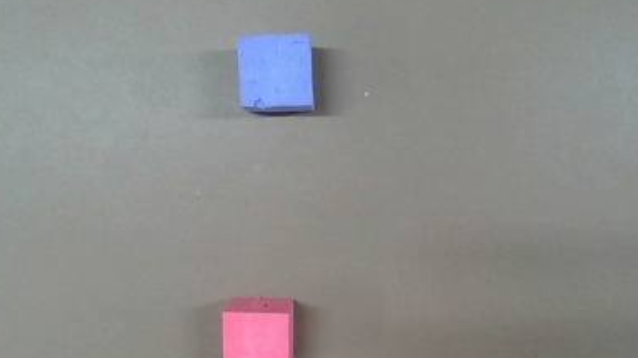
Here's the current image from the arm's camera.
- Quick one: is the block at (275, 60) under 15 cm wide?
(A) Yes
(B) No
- A
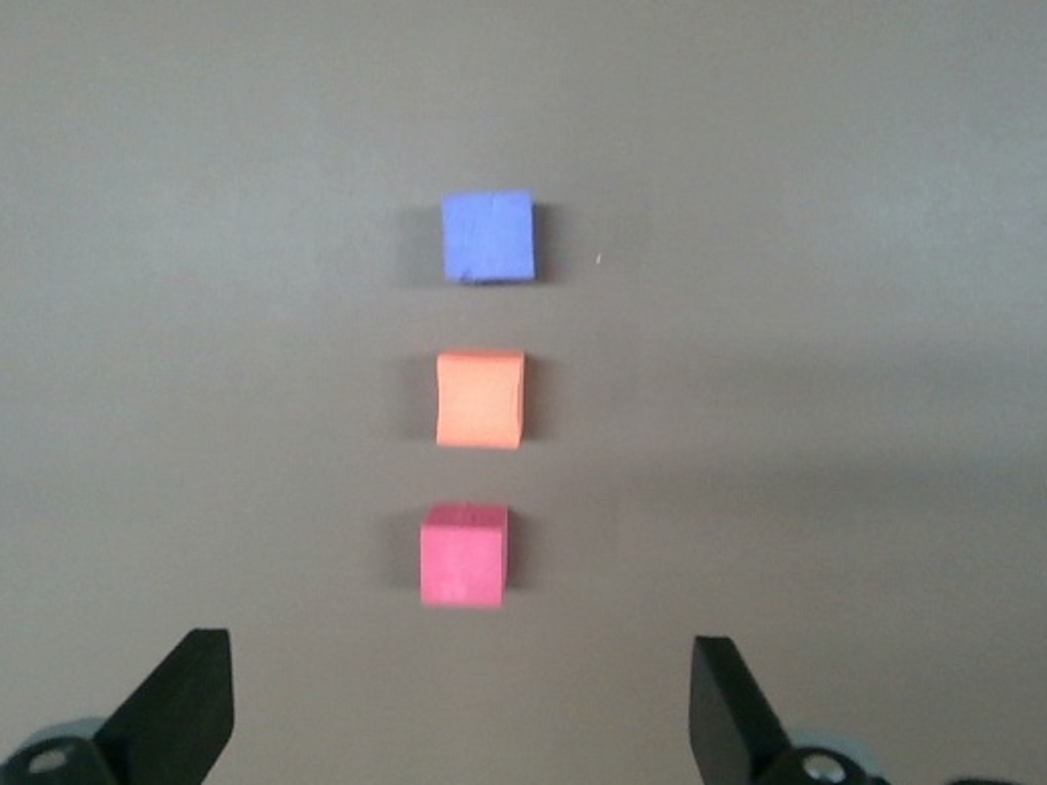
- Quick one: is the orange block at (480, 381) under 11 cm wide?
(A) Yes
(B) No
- A
